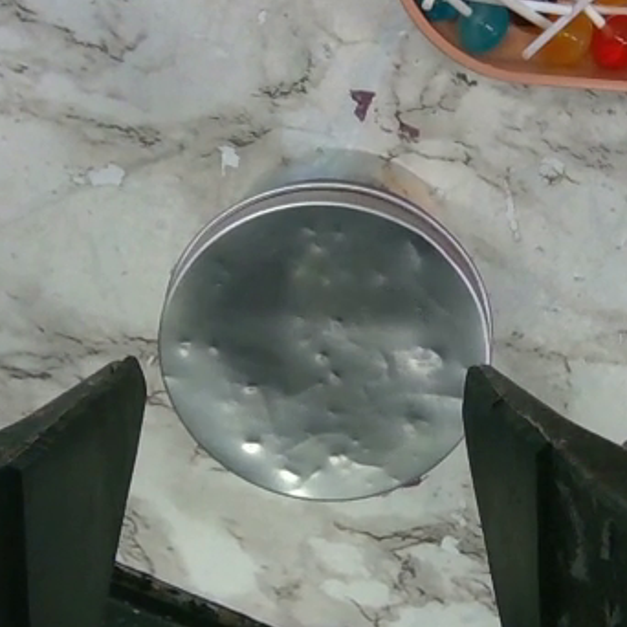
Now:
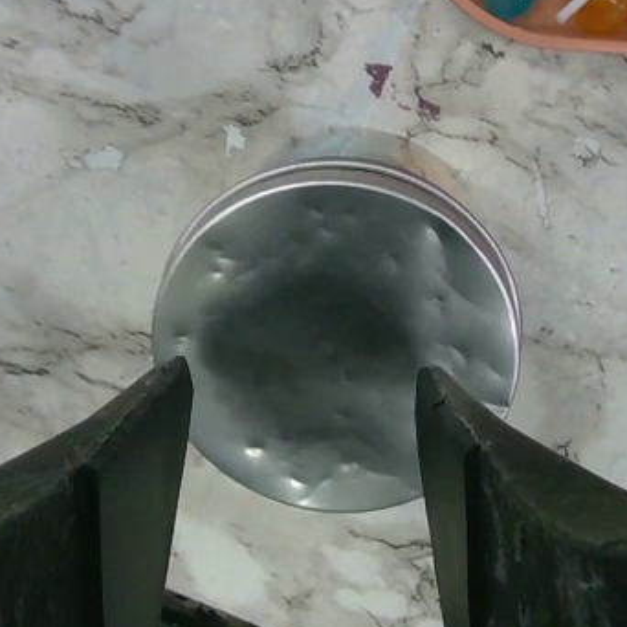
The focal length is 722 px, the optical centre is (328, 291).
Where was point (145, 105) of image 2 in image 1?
[146, 126]
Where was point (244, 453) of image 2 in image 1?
[242, 448]
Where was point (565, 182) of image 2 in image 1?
[533, 199]
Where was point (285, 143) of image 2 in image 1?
[276, 163]
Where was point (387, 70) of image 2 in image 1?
[370, 96]
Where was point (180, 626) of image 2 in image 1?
[174, 618]
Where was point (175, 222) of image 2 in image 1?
[173, 235]
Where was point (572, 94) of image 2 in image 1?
[539, 119]
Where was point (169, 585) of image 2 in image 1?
[163, 578]
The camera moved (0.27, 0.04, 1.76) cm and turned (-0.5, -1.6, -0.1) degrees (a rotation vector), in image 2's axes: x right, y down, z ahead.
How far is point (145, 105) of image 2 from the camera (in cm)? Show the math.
Same point in image 1: (146, 126)
Lens distortion: small
Without the rotation = (146, 126) rotated by (0.5, 1.6, 0.1) degrees = (167, 120)
Disparity in x = 167 − 145 = 22 px
Pixels from centre = 167 − 328 = -161 px
Depth = (focal length × move right − pixels from centre × move ahead) ÷ disparity = (722 × 0.27 − (-161) × 1.76) ÷ 22 = (194.94 − (-283.36)) ÷ 22 = 478.3 ÷ 22 = 21.7 cm
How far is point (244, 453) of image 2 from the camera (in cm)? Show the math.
Same point in image 1: (242, 448)
Lens distortion: small
Without the rotation = (242, 448) rotated by (0.5, 1.6, 0.1) degrees = (262, 441)
Disparity in x = 262 − 244 = 18 px
Pixels from centre = 262 − 328 = -66 px
Depth = (focal length × move right − pixels from centre × move ahead) ÷ disparity = (722 × 0.27 − (-66) × 1.76) ÷ 18 = (194.94 − (-116.16)) ÷ 18 = 311.1 ÷ 18 = 17.3 cm
